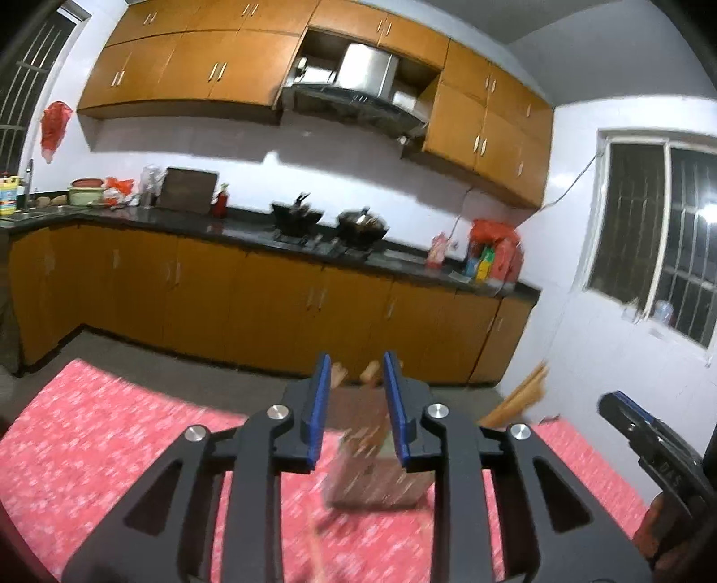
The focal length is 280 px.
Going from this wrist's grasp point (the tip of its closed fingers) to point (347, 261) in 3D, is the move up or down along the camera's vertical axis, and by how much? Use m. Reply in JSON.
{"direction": "up", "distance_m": 0.188}

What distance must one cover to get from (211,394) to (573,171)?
2712 millimetres

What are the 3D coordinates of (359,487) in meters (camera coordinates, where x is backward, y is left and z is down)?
(-0.258, -0.002, 0.223)

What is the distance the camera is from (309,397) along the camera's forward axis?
8.6 centimetres

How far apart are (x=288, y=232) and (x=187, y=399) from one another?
3.349 ft

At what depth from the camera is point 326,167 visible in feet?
5.52

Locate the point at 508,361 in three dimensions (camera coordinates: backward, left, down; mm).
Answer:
(-1835, -1156, 522)

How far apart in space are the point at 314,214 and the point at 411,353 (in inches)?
38.23

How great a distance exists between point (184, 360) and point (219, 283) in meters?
0.54

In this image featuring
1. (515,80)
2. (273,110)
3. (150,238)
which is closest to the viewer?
(150,238)

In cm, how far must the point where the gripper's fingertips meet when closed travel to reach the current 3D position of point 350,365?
145.8

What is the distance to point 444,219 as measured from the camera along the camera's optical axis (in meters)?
1.97

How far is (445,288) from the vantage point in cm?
150.2

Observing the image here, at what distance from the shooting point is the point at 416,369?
1651mm

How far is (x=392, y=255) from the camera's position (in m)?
1.82

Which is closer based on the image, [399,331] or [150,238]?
[150,238]

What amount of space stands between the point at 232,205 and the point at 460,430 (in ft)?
6.13

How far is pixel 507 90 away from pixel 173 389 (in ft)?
9.26

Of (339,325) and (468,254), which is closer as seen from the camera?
(339,325)

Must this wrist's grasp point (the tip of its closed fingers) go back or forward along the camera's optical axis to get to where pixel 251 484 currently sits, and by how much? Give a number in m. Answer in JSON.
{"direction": "back", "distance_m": 0.081}

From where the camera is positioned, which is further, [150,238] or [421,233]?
[421,233]

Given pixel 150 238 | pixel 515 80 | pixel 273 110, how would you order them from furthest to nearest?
pixel 515 80 → pixel 273 110 → pixel 150 238

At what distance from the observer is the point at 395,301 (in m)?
1.46

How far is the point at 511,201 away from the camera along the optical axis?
1894mm

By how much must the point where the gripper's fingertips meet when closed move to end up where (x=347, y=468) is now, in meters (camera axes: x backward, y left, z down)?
(-0.111, 0.010, 0.145)

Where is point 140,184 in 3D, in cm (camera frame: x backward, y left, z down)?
(-130.8, 145.6, -72.1)

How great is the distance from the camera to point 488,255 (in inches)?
75.67
